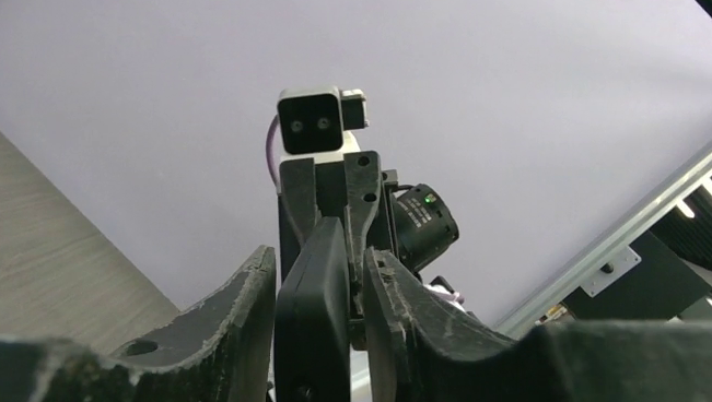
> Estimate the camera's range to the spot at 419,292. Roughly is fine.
About 10 cm from the camera.
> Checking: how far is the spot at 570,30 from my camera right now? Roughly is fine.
74 cm, roughly.
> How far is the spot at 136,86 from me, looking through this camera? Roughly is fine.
It's roughly 77 cm from the lens.
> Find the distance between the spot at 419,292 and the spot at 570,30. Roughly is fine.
I get 76 cm.
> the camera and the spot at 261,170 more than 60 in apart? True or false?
false
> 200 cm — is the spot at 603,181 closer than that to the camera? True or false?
true
